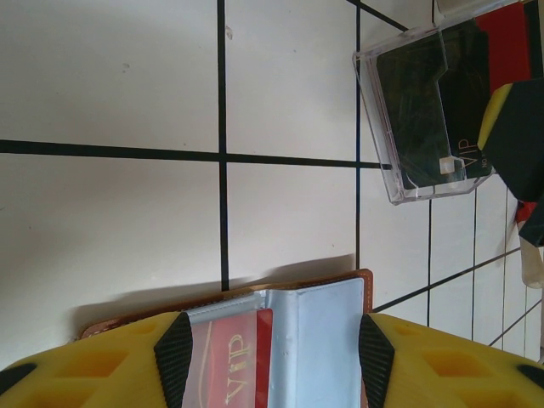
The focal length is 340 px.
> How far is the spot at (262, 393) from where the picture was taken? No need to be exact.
That's 6in.
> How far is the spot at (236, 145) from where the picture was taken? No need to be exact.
That's 6in.
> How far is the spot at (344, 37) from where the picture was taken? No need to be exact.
That's 8in.
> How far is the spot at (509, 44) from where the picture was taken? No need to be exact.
That's 7in.
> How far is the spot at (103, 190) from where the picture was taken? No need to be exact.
That's 5in.
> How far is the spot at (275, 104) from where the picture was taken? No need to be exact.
That's 7in.
